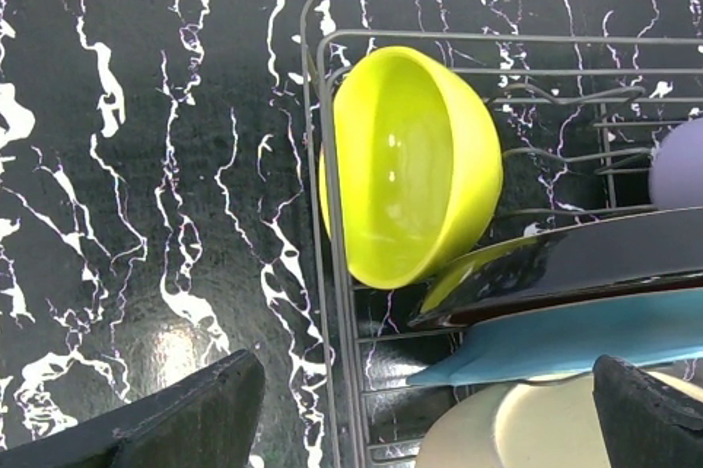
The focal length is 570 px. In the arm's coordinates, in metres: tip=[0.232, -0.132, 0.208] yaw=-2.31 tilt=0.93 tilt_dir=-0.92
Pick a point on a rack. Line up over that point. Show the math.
Rack: pixel (584, 67)
Spot straight below the gripper: (355, 337)
Error right in the image ≈ 0.150 m
Error up in the image ≈ 0.183 m
Image right, in the arm's axes = (cos(yaw), sin(yaw)) = (cos(-2.31), sin(-2.31)) = (-0.674, -0.739)
Image up, in the arm's axes = (-sin(yaw), cos(yaw)) = (0.739, -0.674)
Move = error right * image right + error up * image up = 0.150 * (-0.674, -0.739) + 0.183 * (0.739, -0.674) = (0.034, -0.234) m
Goal = tip + move = (0.232, -0.132) + (0.034, -0.234) = (0.266, -0.366) m
Length of the move = sqrt(0.034^2 + (-0.234)^2) = 0.236 m
Lined up before moving (within 0.02 m)? 0.236 >= 0.02, so no
